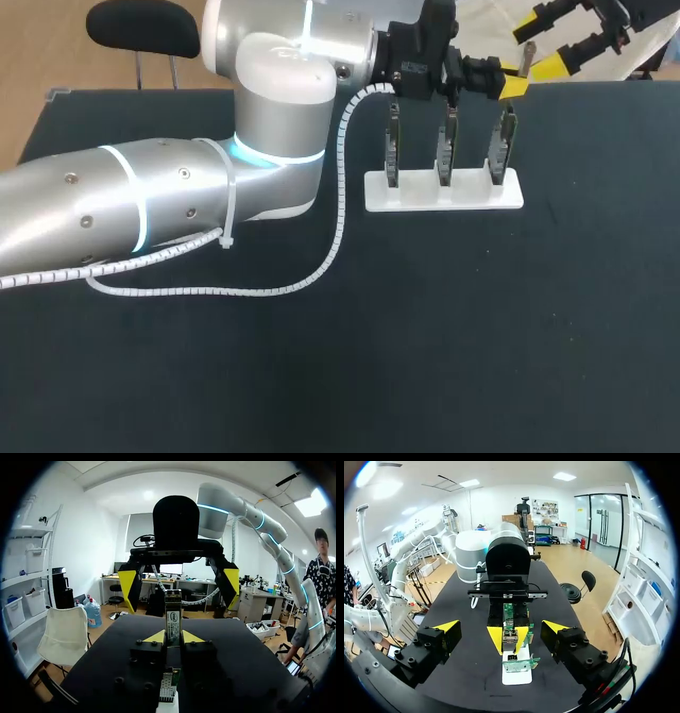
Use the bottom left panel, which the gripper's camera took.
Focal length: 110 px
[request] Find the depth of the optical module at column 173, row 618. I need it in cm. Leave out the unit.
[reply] 9.6
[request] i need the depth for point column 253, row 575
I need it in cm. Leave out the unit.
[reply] 264.0
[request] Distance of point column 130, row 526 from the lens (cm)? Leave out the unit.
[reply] 271.4
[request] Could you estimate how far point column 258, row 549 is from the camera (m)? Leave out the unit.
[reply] 2.496
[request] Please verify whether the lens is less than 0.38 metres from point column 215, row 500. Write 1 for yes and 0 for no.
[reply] 1
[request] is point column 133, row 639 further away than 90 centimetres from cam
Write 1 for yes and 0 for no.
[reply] 0
